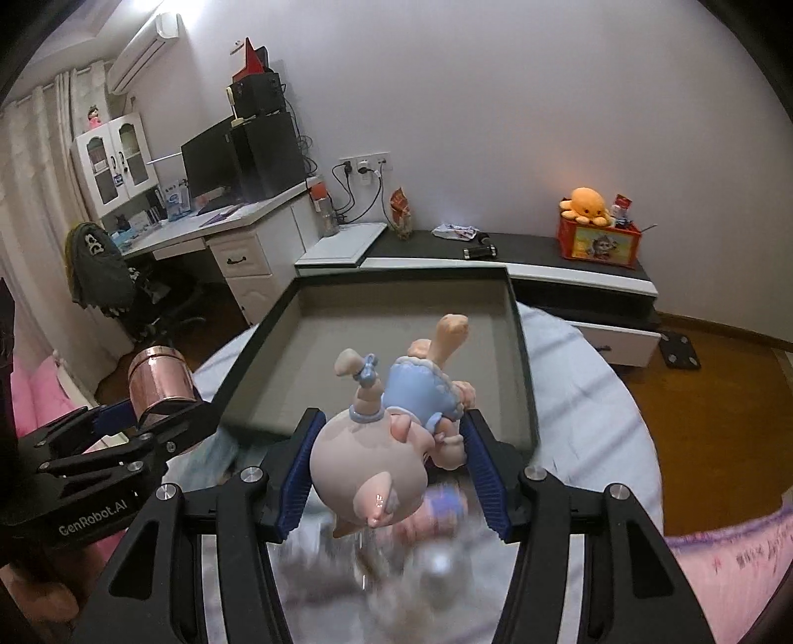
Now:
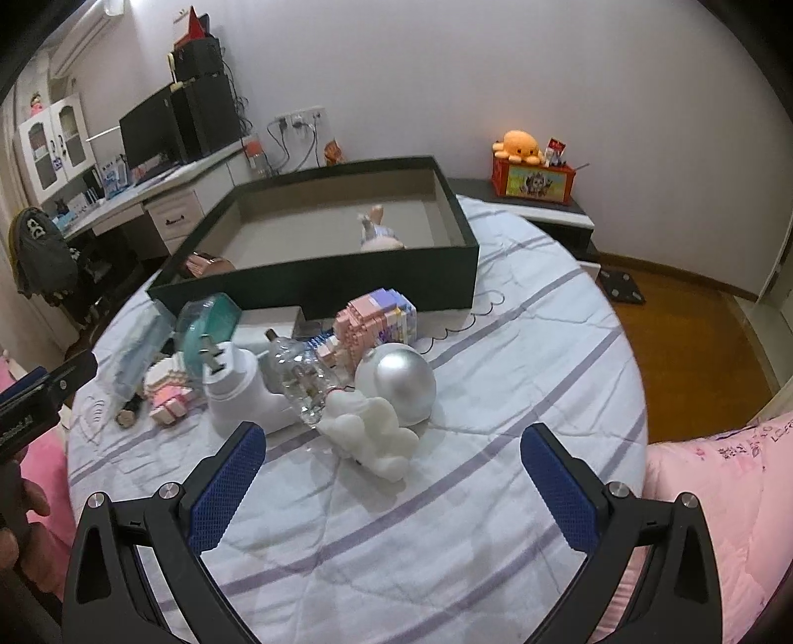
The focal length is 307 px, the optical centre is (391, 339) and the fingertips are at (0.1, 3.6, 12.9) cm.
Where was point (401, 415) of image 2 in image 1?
[436, 604]
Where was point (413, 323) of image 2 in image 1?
[463, 515]
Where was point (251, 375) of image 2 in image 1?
[314, 553]
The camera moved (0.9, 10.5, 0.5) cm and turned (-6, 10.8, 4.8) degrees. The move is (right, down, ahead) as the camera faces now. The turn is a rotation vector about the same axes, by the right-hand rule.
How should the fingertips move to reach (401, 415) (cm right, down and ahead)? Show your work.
In image 1: (436, 604)
Lens distortion: too large to triangulate
Estimated depth ≈ 14.4 cm
Right of the camera = (x - centre x) × depth / focal length = (401 - 391) × 14.4 / 307 = 0.5 cm
Down from the camera = (y - centre y) × depth / focal length = (415 - 339) × 14.4 / 307 = 3.6 cm
From the fingertips = (right, down, depth) - fingertips = (0.5, 3.6, 14.4) - (0.1, 3.6, 12.9) = (0.4, 0.0, 1.5) cm
Between the fingers? maybe
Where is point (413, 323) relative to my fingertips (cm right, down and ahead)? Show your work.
In image 1: (463, 515)
Lens distortion: too large to triangulate
Estimated depth ≈ 18.9 cm
Right of the camera = (x - centre x) × depth / focal length = (413 - 391) × 18.9 / 307 = 1.4 cm
Down from the camera = (y - centre y) × depth / focal length = (323 - 339) × 18.9 / 307 = -1.0 cm
From the fingertips = (right, down, depth) - fingertips = (1.4, -1.0, 18.9) - (0.1, 3.6, 12.9) = (1.3, -4.6, 6.0) cm
Between the fingers? no
